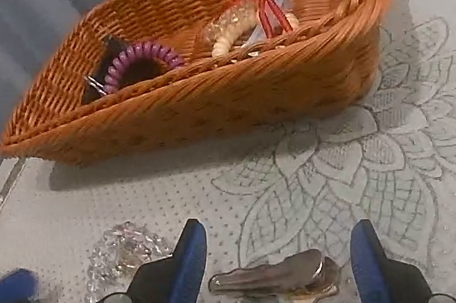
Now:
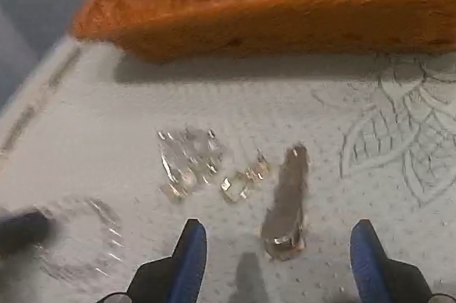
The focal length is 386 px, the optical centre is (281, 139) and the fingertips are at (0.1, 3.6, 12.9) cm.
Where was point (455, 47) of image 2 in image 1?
[348, 103]
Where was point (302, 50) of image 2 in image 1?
[200, 137]
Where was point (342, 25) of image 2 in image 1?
[226, 106]
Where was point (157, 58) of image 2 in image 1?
[78, 165]
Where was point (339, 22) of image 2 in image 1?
[223, 104]
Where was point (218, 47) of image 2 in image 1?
[125, 147]
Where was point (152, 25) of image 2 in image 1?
[64, 134]
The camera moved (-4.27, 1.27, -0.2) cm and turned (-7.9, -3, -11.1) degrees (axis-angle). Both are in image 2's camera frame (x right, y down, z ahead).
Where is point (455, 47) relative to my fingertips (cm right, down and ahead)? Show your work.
In image 1: (348, 103)
Lens distortion: too large to triangulate
Depth by eye ≈ 18.0 cm
Right of the camera ≈ 8.9 cm
Down from the camera ≈ -4.7 cm
From the fingertips = (right, down, depth) - fingertips = (8.9, -4.7, 18.0) - (0.1, 3.6, 12.9) = (8.8, -8.3, 5.1) cm
If I closed now, would that point be between the fingertips? no
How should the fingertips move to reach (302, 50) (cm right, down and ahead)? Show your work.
In image 1: (200, 137)
Lens distortion: small
Without the rotation = (200, 137) rotated by (7.9, 3, 11.1) degrees = (227, 70)
Disparity in x = 227 - 302 = -75 px
Pixels from centre = 227 - 281 = -54 px
Depth = (focal length * move right - pixels from centre * move ahead) / disparity = (386 * (-4.27) - (-54) * (-0.2)) / (-75) = (-1648.22 - 10.8) / (-75) = -1659.02 / (-75) = 22.1 cm
Right of the camera = (x - centre x) * depth / focal length = (302 - 281) * 22.1 / 386 = 1.2 cm
Down from the camera = (y - centre y) * depth / focal length = (50 - 139) * 22.1 / 386 = -5.1 cm
From the fingertips = (right, down, depth) - fingertips = (1.2, -5.1, 22.1) - (0.1, 3.6, 12.9) = (1.1, -8.7, 9.2) cm
If I closed now, would that point be between the fingertips? no
